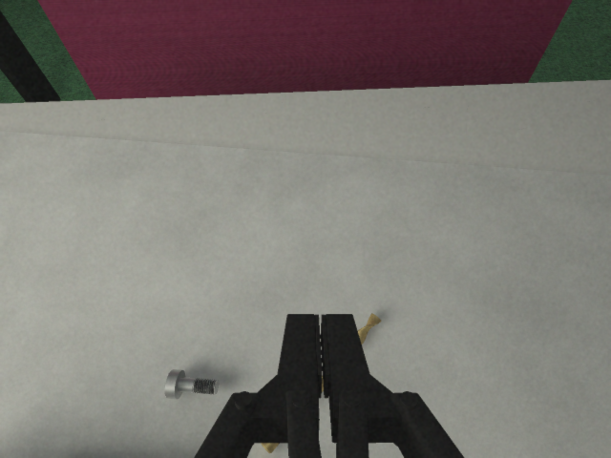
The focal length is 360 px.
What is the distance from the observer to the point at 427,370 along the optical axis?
212 mm

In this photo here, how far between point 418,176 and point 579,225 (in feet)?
0.390

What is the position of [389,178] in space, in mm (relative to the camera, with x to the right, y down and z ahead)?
(69, -41, 296)

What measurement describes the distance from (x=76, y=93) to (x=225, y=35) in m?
1.358

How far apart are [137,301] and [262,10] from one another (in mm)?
463

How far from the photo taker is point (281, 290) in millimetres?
243

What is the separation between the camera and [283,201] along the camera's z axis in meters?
0.285

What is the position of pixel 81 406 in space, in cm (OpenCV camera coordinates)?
(-12.7, 10.1, 20.7)

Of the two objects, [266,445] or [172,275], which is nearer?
[266,445]

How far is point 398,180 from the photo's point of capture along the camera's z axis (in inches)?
11.58

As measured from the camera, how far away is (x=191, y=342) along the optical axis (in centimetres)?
22.6

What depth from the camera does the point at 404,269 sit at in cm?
25.0

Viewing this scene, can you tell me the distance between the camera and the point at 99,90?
62.5 cm

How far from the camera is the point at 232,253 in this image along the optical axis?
0.260 meters

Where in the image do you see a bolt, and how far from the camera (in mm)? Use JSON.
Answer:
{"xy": [188, 385], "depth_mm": 201}

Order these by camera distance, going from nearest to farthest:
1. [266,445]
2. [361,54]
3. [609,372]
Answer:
[266,445] → [609,372] → [361,54]

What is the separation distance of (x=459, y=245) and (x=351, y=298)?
0.290ft

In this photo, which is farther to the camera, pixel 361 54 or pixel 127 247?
pixel 361 54
